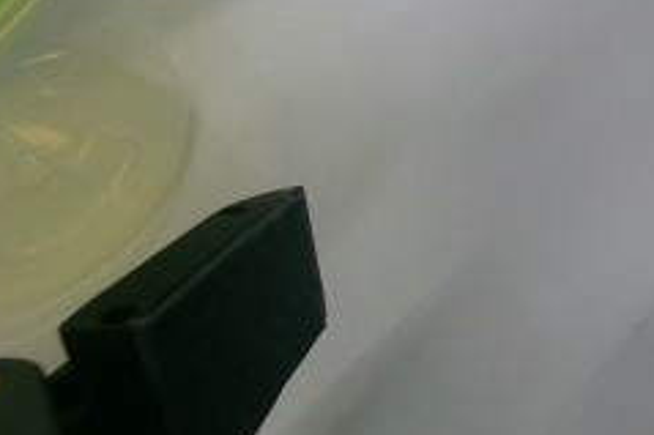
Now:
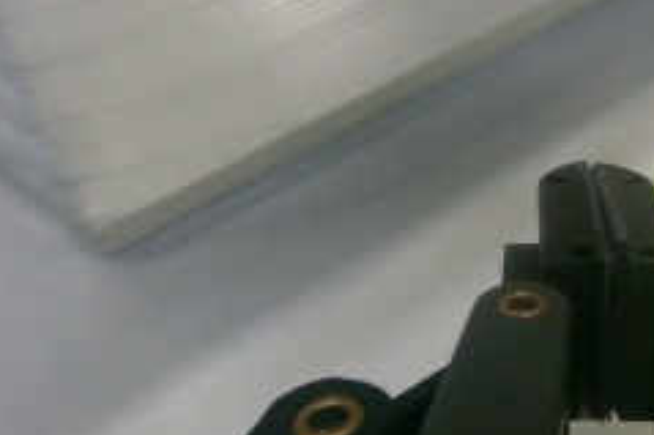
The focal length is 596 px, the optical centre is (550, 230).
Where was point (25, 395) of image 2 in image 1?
out of view
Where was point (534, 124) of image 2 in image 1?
out of view
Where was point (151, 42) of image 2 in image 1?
out of view
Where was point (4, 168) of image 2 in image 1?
out of view
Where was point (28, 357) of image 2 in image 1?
out of view
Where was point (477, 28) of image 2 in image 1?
out of view
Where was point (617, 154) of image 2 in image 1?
out of view
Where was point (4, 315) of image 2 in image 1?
out of view
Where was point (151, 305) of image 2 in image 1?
out of view
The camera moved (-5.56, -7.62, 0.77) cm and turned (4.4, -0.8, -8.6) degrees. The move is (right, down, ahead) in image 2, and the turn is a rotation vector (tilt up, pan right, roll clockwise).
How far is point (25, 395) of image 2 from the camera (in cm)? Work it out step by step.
In image 1: out of view, so can't triangulate
Estimated depth ≈ 14.1 cm
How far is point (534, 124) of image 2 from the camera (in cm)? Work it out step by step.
In image 1: out of view, so can't triangulate
Estimated depth ≈ 18.8 cm
